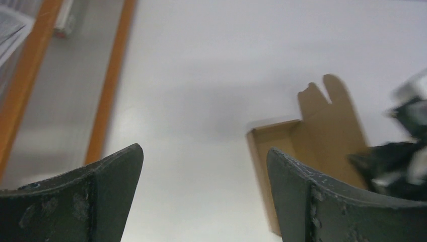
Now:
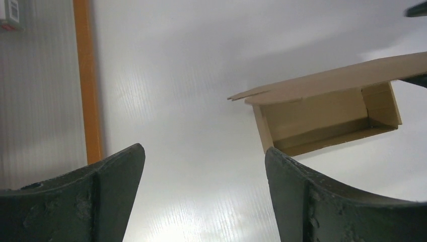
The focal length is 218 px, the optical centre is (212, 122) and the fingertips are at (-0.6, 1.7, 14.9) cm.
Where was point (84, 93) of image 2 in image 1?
[102, 96]
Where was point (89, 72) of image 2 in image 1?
[112, 82]
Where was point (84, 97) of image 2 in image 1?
[101, 99]
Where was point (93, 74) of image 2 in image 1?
[114, 85]
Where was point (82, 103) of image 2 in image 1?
[98, 103]
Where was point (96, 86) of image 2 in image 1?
[113, 95]
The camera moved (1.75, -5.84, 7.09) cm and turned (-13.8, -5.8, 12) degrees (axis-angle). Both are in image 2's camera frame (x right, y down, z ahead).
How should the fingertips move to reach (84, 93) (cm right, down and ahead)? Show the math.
Same point in image 1: (102, 96)
Lens distortion: small
With the camera's turn undone = (102, 96) rotated by (13.8, 5.8, -12) degrees = (116, 65)
Disparity in x = 116 - 84 = 32 px
Pixels from centre = 116 - 212 = -96 px
Depth = (focal length * move right - pixels from centre * move ahead) / disparity = (218 * 1.75 - (-96) * 7.09) / 32 = (381.5 - (-680.64)) / 32 = 1062.14 / 32 = 33.2 cm
Right of the camera: about -19.8 cm
Down from the camera: about -4.4 cm
From the fingertips = (right, down, depth) - fingertips = (-19.8, -4.4, 33.2) - (-0.6, 1.7, 14.9) = (-19.2, -6.1, 18.3) cm
Between the fingers? no
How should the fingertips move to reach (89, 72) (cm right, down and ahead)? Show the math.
Same point in image 1: (112, 82)
Lens distortion: small
With the camera's turn undone = (112, 82) rotated by (13.8, 5.8, -12) degrees = (121, 48)
Disparity in x = 121 - 89 = 32 px
Pixels from centre = 121 - 212 = -91 px
Depth = (focal length * move right - pixels from centre * move ahead) / disparity = (218 * 1.75 - (-91) * 7.09) / 32 = (381.5 - (-645.19)) / 32 = 1026.69 / 32 = 32.1 cm
Right of the camera: about -18.3 cm
Down from the camera: about -7.5 cm
From the fingertips = (right, down, depth) - fingertips = (-18.3, -7.5, 32.1) - (-0.6, 1.7, 14.9) = (-17.7, -9.2, 17.2) cm
Between the fingers? no
